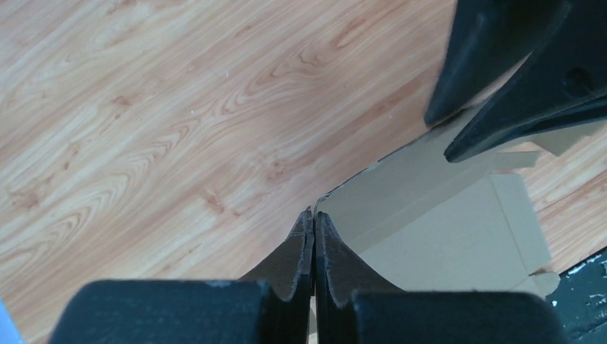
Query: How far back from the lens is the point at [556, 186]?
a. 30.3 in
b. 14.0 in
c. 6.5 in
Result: b
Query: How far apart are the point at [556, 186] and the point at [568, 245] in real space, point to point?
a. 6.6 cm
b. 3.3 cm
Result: a
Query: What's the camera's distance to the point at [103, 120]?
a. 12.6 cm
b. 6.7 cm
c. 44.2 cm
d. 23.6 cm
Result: c
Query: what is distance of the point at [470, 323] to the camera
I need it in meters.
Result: 0.030 m
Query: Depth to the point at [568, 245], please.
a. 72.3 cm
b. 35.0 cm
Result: b
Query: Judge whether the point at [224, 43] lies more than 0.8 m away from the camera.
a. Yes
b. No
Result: b
